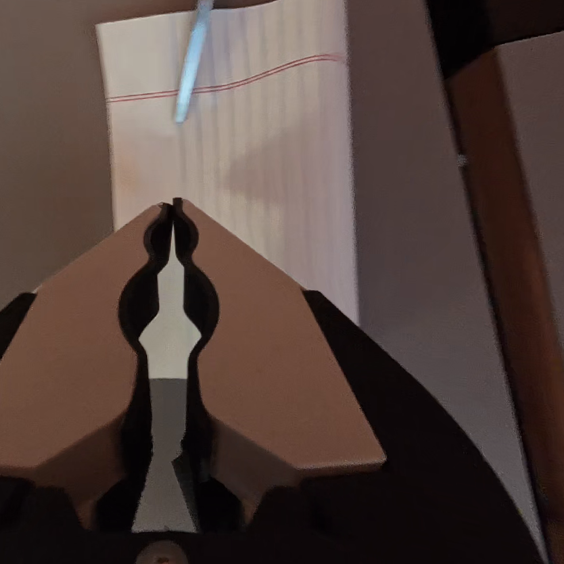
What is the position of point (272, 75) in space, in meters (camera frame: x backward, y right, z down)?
(-0.167, -0.006, -0.076)

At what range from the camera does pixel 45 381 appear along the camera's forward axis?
2.79 inches

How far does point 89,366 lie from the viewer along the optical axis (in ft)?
0.245

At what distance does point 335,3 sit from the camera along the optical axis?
0.169 m

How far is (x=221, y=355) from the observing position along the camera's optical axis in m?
0.082

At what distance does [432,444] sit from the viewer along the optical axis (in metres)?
0.076

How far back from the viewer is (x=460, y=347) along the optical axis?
185 millimetres

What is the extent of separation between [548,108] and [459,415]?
11.3 centimetres

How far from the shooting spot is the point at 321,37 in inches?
6.65

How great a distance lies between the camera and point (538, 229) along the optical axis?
0.615ft

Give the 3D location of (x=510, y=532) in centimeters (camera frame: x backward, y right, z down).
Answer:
(-6.7, 2.6, 3.0)

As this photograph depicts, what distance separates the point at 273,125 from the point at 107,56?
0.219 feet

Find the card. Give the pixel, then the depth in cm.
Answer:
(269, 114), 16.8 cm
